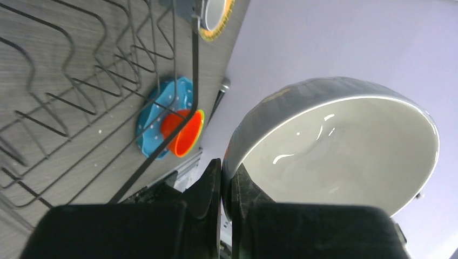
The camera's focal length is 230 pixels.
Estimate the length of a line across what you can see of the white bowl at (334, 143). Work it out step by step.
True span ≈ 11.0 cm
Edges: (236, 130), (437, 155)
Span in pixels = √((437 − 236)² + (155 − 130)²) = 203 px
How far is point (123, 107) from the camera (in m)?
0.386
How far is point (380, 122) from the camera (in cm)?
14.0
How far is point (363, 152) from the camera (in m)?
0.156
